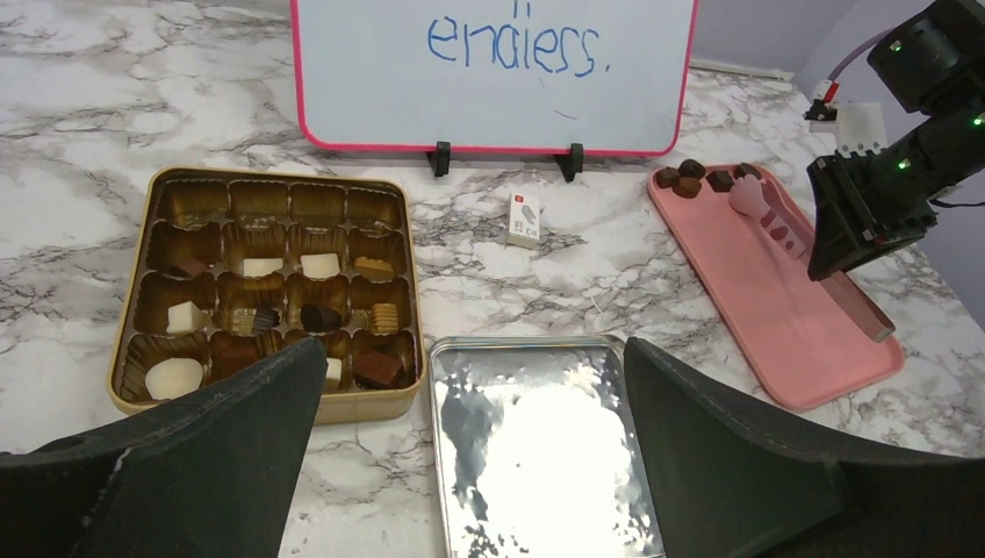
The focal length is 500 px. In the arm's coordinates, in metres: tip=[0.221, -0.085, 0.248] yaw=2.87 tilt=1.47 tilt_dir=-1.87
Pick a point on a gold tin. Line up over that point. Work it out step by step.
Gold tin: pixel (223, 215)
Where the gripper would land: (383, 504)
Offset right in the image ≈ -0.148 m
Offset up in the image ≈ 0.192 m
Image right, in the arm's axes = (cos(yaw), sin(yaw)) = (cos(2.87), sin(2.87)) = (-0.963, 0.268)
Image up, in the arm's axes = (-sin(yaw), cos(yaw)) = (-0.268, -0.963)
Move = offset right · image right + offset up · image up = -0.148 · (-0.963, 0.268) + 0.192 · (-0.268, -0.963) = (0.091, -0.225) m
Target = tip + move = (0.221, -0.085) + (0.091, -0.225) = (0.312, -0.310) m
Length of the move = √(0.091² + (-0.225)²) = 0.243 m
Lined up already (within 0.02 m)? 0.243 ≥ 0.02, so no
